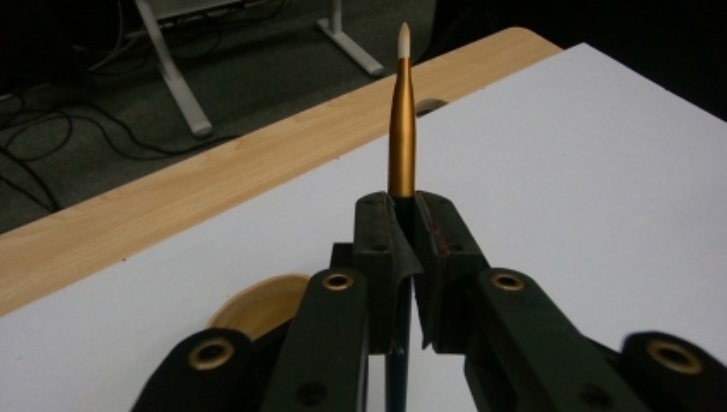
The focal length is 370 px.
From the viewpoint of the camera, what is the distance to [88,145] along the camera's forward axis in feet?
4.195

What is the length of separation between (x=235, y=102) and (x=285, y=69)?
11.00 inches

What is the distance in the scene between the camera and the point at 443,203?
10.6 centimetres

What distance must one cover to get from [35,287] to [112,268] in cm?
7.1

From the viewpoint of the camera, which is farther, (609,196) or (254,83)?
(254,83)

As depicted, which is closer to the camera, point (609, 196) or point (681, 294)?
point (681, 294)

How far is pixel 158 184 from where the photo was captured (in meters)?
0.364

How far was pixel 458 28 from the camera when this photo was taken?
142.0 cm

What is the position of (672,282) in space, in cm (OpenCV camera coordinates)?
(25.1, 6.2, 29.7)

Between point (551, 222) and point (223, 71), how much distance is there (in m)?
1.547

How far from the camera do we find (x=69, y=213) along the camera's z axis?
0.338 meters

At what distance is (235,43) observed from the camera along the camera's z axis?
5.524ft

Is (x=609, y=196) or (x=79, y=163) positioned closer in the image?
(x=609, y=196)

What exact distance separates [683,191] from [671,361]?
1.314 feet

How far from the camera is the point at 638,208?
341 mm

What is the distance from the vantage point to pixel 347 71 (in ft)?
5.205

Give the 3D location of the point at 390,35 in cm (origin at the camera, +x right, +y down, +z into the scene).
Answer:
(13.4, -81.6, 177.2)
